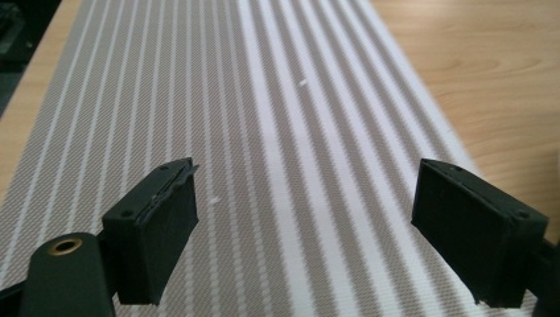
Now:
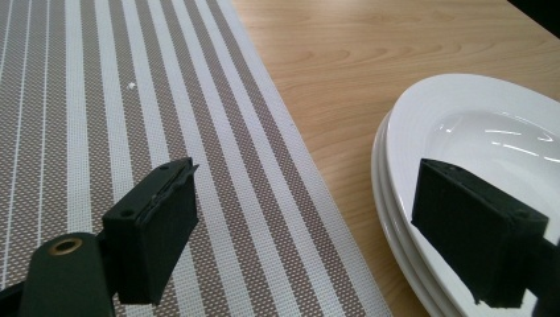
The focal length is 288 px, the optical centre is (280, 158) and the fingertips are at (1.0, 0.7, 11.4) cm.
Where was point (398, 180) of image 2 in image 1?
out of view
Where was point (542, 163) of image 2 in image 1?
out of view
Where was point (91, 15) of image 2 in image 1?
[261, 19]
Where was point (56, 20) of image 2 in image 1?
[234, 24]
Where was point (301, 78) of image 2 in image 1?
[452, 86]
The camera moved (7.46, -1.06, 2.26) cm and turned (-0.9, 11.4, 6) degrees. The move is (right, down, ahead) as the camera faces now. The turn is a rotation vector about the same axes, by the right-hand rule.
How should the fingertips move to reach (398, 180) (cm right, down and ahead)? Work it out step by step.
In image 1: out of view, so can't triangulate
Estimated depth ≈ 14.4 cm
Right of the camera = (x - centre x) * depth / focal length = (398 - 280) * 14.4 / 288 = 5.9 cm
Down from the camera = (y - centre y) * depth / focal length = (180 - 158) * 14.4 / 288 = 1.1 cm
Offset = (right, down, depth) - fingertips = (5.9, 1.1, 14.4) - (1.0, 0.7, 11.4) = (4.9, 0.4, 3.0) cm
Would the fingertips close on that exact spot? no
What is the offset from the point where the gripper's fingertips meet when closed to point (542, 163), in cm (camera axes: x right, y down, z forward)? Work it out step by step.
In image 1: out of view, so can't triangulate
Estimated depth ≈ 21.2 cm
Right of the camera ≈ 19.5 cm
Down from the camera ≈ 0.3 cm
Offset = (right, down, depth) - fingertips = (19.5, 0.3, 21.2) - (1.0, 0.7, 11.4) = (18.5, -0.4, 9.8) cm
Would the fingertips close on that exact spot? no
